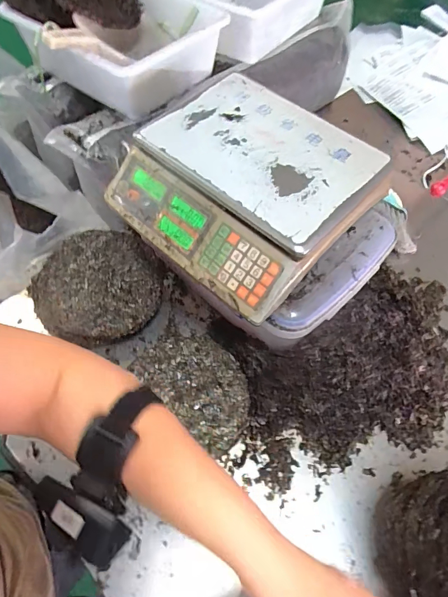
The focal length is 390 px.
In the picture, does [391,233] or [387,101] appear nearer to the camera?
[391,233]

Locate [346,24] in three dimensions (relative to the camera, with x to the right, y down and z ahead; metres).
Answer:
(0.318, -0.710, 1.022)

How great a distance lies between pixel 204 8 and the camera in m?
0.796

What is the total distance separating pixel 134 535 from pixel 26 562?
0.181 m

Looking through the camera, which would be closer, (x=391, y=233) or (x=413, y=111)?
(x=391, y=233)

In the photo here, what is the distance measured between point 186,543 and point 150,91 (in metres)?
0.753

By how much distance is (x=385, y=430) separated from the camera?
632 mm

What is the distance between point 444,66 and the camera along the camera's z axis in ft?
3.758

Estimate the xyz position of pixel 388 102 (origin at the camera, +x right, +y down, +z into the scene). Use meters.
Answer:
(0.466, -0.555, 1.115)

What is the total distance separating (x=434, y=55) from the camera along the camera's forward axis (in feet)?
3.731

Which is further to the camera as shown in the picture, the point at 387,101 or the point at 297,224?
the point at 387,101

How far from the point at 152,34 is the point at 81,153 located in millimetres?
371

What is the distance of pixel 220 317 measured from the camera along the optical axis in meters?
0.730

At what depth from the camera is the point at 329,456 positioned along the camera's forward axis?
0.609 metres

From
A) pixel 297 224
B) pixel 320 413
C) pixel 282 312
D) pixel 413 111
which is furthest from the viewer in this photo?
pixel 413 111

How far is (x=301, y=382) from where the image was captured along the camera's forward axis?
62.4 cm

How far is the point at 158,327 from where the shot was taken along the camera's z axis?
0.717 m

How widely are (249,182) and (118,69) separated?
0.315 meters

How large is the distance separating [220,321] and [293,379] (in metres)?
0.177

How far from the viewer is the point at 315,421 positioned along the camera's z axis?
625mm

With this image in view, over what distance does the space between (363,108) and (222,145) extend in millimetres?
741

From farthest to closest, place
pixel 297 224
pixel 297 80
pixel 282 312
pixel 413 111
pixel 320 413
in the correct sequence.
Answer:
1. pixel 413 111
2. pixel 297 80
3. pixel 320 413
4. pixel 282 312
5. pixel 297 224

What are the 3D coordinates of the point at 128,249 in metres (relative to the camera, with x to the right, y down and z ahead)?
(-0.173, -0.089, 0.714)
